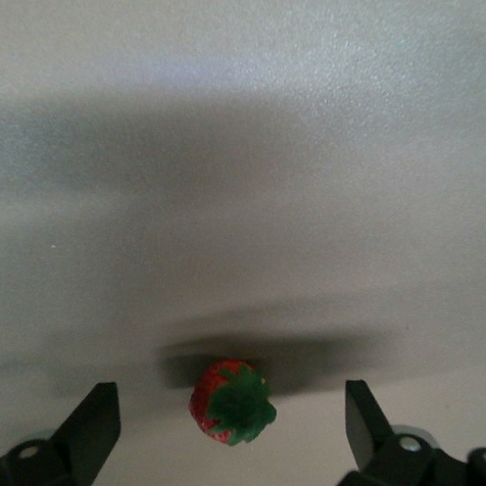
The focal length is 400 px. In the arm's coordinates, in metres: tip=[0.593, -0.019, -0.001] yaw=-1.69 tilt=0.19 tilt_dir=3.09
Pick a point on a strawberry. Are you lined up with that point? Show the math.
Strawberry: pixel (230, 407)
Going straight down, the gripper lands at: (232, 390)
Error right in the picture ~ 0.000 m
Error up in the picture ~ 0.004 m
Picture right, in the arm's axes = (cos(yaw), sin(yaw)) = (cos(-1.69), sin(-1.69)) = (-0.119, -0.993)
Picture up, in the arm's axes = (-sin(yaw), cos(yaw)) = (0.993, -0.119)
Move = error right * picture right + error up * picture up = 0.000 * (-0.119, -0.993) + 0.004 * (0.993, -0.119) = (0.004, 0.000) m
Goal = tip + move = (0.593, -0.019) + (0.004, 0.000) = (0.597, -0.019) m
Length of the move = sqrt(0.004**2 + 0.000**2) = 0.004 m
Lined up (within 0.02 m)? 0.004 < 0.02, so yes
